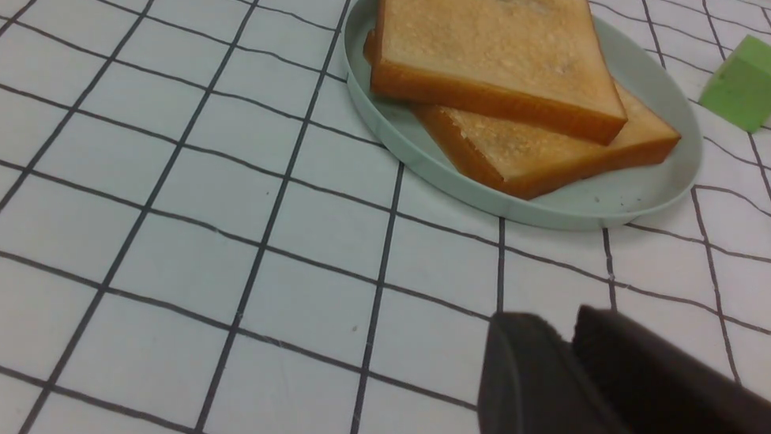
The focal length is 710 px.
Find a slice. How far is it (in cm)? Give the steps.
Position in the image: (487, 37)
Edges: (378, 15), (605, 64)
Size in pixels = √((605 - 378)² + (64 - 15)²) = 232 px
Actual size ≈ 11.2 cm
Depth = focal length × actual size / size in pixels = 710 × 11.2 / 232 = 34.3 cm
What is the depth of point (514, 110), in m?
0.315
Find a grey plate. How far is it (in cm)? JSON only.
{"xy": [620, 195], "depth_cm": 32.9}
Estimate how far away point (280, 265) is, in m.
0.263
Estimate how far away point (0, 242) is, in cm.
24.3
